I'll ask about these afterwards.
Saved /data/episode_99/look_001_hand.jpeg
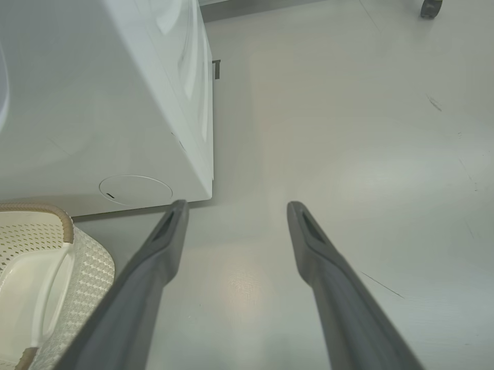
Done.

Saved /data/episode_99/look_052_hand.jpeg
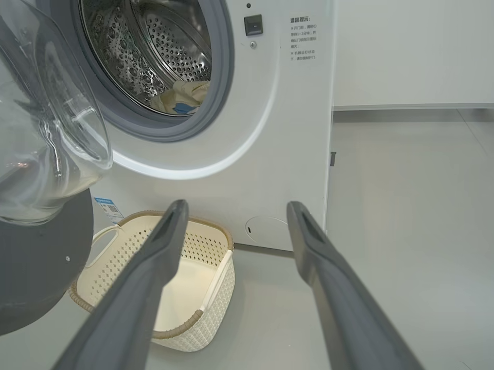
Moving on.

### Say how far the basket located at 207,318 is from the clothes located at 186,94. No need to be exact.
45 centimetres.

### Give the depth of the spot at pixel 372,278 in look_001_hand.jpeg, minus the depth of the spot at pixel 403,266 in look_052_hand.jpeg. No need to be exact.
-15 centimetres.

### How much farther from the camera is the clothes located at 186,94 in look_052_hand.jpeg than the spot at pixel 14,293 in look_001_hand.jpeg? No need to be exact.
18 centimetres.

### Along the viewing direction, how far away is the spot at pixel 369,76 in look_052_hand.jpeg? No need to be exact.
83 centimetres.

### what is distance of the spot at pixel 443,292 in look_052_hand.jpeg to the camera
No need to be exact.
46 centimetres.

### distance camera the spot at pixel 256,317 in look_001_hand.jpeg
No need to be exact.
34 centimetres.

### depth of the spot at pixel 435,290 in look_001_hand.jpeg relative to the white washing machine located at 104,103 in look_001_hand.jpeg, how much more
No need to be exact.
12 centimetres.

